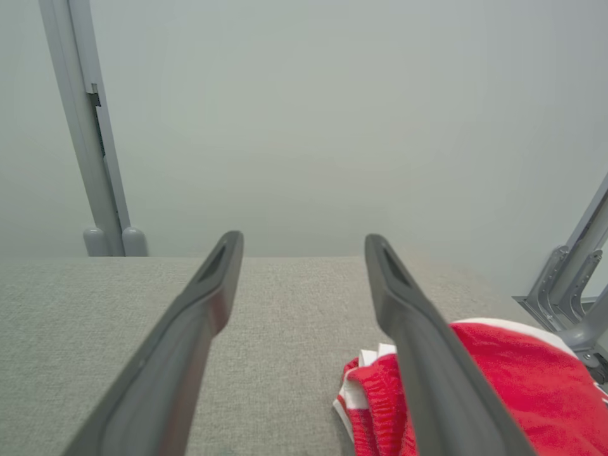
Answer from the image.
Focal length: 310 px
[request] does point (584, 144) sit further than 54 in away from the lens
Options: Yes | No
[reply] No
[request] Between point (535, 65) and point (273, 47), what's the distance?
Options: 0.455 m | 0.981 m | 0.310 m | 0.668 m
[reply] 0.455 m
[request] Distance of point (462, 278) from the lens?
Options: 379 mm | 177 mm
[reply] 379 mm
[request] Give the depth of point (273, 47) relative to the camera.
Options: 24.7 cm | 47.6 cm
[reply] 47.6 cm
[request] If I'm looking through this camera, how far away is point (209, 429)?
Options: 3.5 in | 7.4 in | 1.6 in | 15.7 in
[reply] 7.4 in
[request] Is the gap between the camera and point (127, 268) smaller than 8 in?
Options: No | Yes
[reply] No
